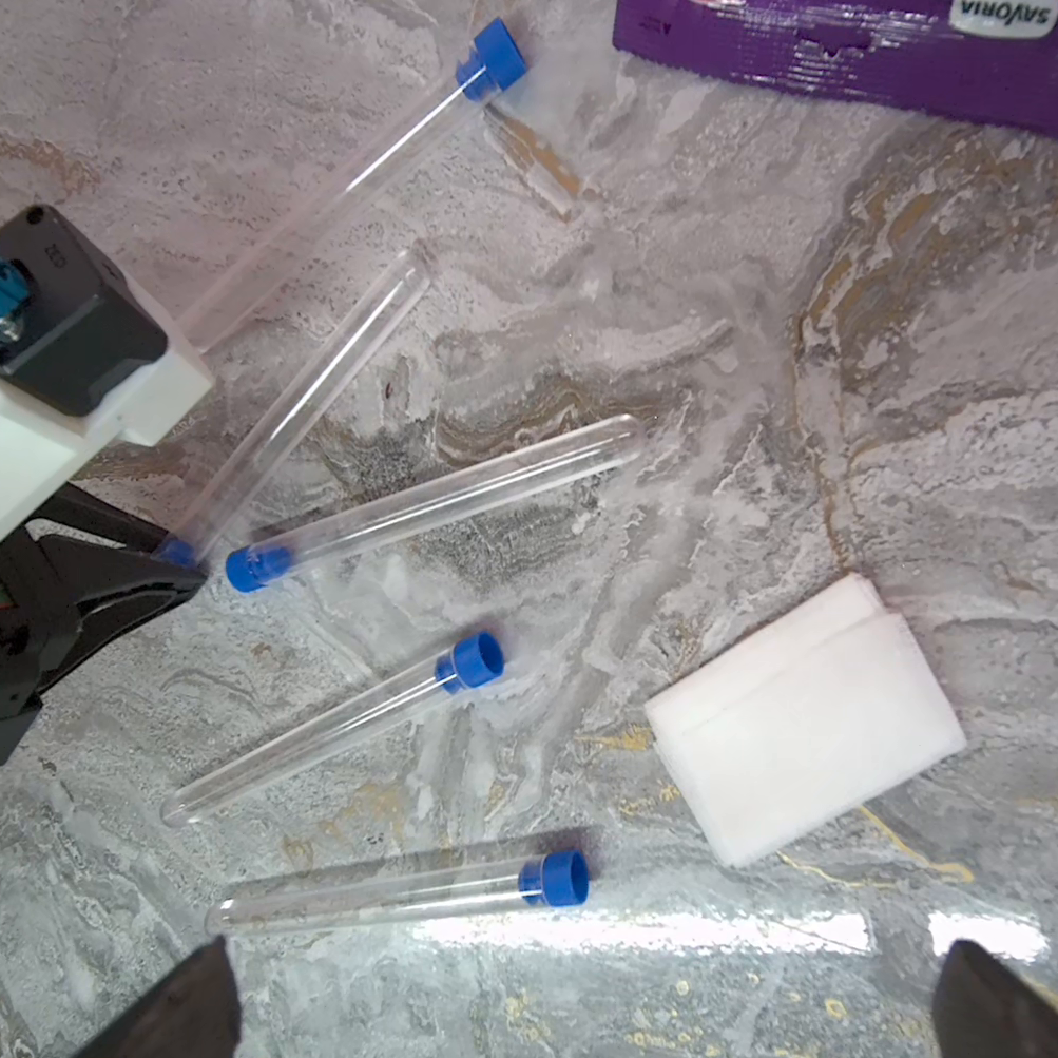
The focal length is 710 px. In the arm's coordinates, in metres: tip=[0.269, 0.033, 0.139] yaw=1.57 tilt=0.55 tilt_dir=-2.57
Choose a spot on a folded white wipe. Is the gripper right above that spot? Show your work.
Folded white wipe: pixel (799, 727)
Where the gripper would land: (709, 759)
Offset right in the picture ~ 0.026 m
Offset up in the picture ~ 0.011 m
Picture right, in the arm's axes = (cos(yaw), sin(yaw)) = (cos(1.57), sin(1.57)) = (0.001, 1.000)
Picture up, in the arm's axes = (-sin(yaw), cos(yaw)) = (-1.000, 0.001)
Move = offset right * picture right + offset up * picture up = 0.026 * (0.001, 1.000) + 0.011 * (-1.000, 0.001) = (-0.011, 0.026) m
Target = tip + move = (0.269, 0.033) + (-0.011, 0.026) = (0.258, 0.059) m
Length of the move = sqrt((-0.011)**2 + 0.026**2) = 0.028 m
Lined up (within 0.02 m)? 0.028 >= 0.02, so no
